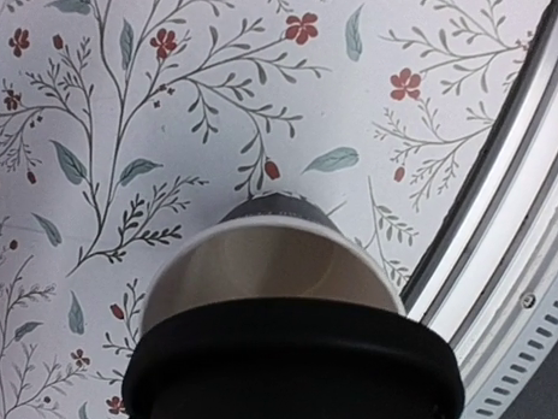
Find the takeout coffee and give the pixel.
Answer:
(267, 272)

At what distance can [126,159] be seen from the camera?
8.62 inches

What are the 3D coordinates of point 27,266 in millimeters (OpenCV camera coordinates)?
(-168, 36, 236)

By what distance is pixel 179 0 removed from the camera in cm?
19.8

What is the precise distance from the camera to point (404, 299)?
0.240 m

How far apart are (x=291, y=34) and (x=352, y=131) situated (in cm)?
6.1

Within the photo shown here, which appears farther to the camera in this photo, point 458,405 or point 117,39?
point 117,39

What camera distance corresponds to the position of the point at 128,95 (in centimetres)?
21.1

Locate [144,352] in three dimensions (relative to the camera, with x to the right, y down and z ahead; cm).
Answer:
(-2.9, 3.0, 8.0)

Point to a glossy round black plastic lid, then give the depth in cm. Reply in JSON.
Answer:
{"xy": [292, 364], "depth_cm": 7.1}

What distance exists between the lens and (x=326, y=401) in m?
0.066

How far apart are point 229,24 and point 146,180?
96 mm

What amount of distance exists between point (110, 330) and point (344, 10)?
0.784 feet

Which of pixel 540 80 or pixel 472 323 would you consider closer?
pixel 540 80

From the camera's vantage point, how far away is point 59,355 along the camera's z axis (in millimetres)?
252

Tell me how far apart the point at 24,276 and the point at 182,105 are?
157mm

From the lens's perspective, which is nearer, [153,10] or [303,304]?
[303,304]

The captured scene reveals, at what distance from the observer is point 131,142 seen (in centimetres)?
21.7

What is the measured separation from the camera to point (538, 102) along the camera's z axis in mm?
207
